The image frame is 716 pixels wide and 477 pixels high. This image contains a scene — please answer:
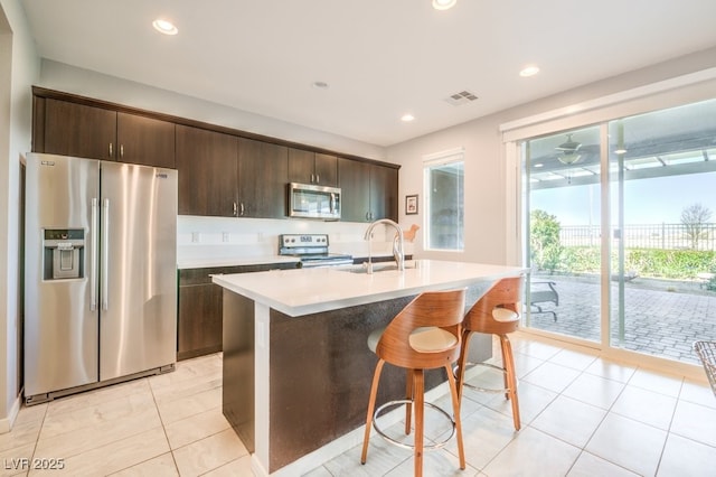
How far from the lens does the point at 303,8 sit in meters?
2.16

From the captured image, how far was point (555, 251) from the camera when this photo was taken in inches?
140

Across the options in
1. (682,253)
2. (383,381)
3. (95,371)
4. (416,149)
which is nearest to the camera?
(383,381)

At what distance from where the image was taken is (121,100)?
3.11 meters

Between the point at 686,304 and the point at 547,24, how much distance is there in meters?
2.67

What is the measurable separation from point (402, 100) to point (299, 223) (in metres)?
2.07

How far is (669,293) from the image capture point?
2875 millimetres

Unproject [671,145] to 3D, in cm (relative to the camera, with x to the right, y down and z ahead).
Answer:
(282, -84, 284)

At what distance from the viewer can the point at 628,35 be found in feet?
7.95

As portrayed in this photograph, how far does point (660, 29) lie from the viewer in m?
2.36

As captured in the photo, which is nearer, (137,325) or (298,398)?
(298,398)

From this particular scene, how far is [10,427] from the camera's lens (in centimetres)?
188

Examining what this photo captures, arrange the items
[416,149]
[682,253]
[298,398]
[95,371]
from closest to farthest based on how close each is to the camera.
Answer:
1. [298,398]
2. [95,371]
3. [682,253]
4. [416,149]

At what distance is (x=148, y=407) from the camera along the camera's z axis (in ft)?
7.07

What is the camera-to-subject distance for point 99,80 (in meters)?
3.01

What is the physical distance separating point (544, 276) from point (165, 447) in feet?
12.5

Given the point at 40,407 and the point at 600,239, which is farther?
the point at 600,239

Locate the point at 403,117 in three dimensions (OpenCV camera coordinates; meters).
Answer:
(0.59, -1.58, 4.12)

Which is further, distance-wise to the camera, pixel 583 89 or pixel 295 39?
pixel 583 89

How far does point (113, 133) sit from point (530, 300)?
15.2 ft

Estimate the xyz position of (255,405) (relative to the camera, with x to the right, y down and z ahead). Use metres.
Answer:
(-0.50, 0.82, 1.55)

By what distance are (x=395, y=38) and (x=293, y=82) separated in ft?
3.91

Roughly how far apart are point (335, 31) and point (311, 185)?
1.98m
